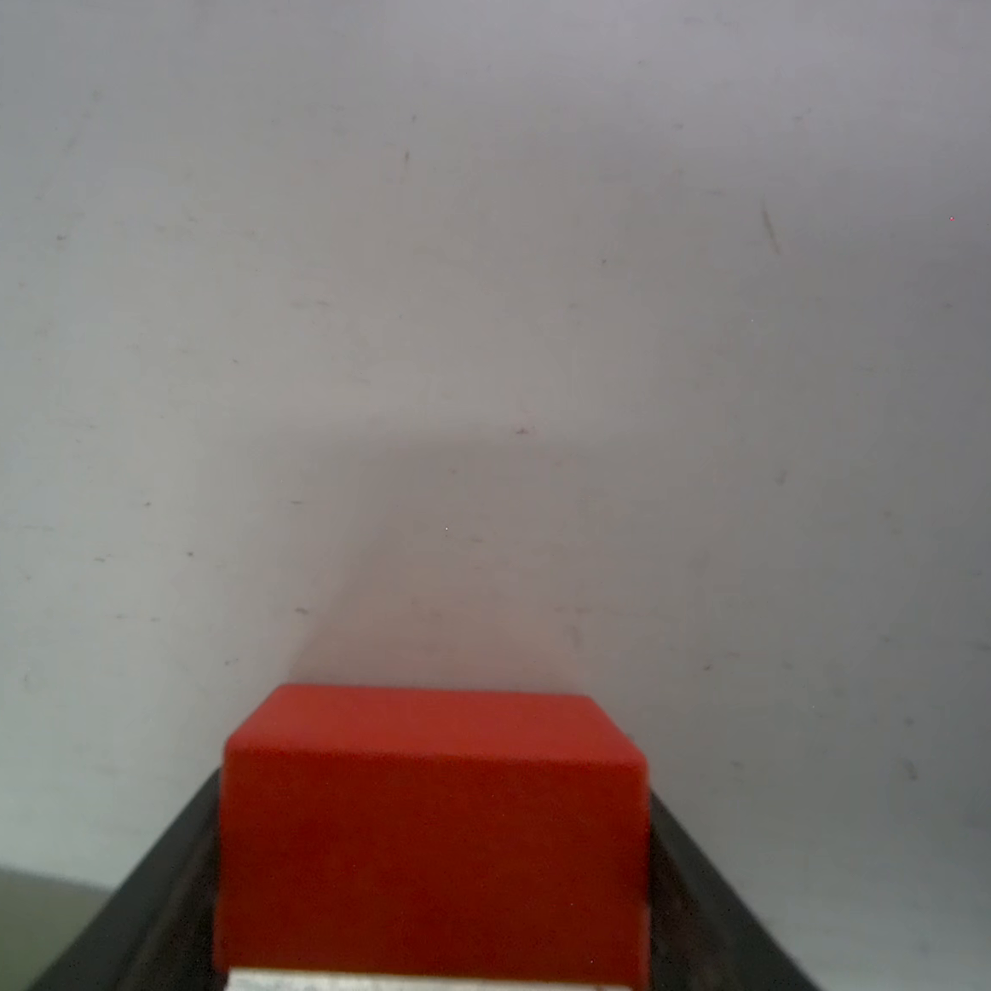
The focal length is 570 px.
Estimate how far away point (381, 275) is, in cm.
11.4
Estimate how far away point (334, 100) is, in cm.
12.0
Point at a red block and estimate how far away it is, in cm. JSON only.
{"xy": [433, 826], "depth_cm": 7.3}
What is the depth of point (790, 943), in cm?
10.4
